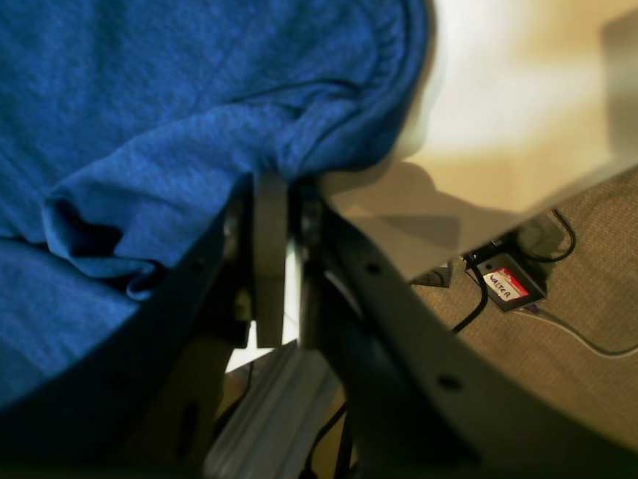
> From the camera, how far is the spot at x=598, y=305? (Unit: centimetres) Answer in JSON.
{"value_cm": 87.4}
> The spot at x=424, y=341 further away than the spot at x=313, y=72? Answer in JSON.
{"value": false}
> Distance from camera: which is greater, the spot at x=525, y=87 or the spot at x=548, y=265? Answer in JSON.
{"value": "spot at x=548, y=265"}
> camera to the spot at x=275, y=37 longer than camera to the spot at x=45, y=312? Answer in JSON.
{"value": false}
> distance from the spot at x=313, y=72 to the spot at x=548, y=265? (Unit: centimetres) Answer in JSON.
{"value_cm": 90.4}
> What is the direct line distance between the spot at x=525, y=87 and the spot at x=598, y=305? (Unit: centimetres) Answer in JSON.
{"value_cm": 95.2}
